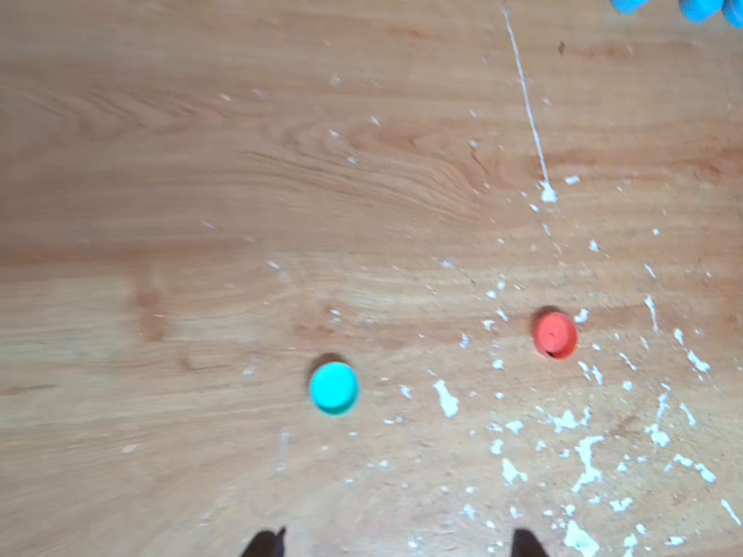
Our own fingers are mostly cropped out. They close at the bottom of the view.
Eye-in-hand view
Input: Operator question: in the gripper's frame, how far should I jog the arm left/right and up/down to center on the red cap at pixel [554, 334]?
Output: 10.1 cm right, 8.9 cm down
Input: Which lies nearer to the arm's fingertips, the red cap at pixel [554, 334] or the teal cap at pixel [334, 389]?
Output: the teal cap
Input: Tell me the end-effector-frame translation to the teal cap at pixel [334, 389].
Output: 2.9 cm left, 9.1 cm down, 15.5 cm forward
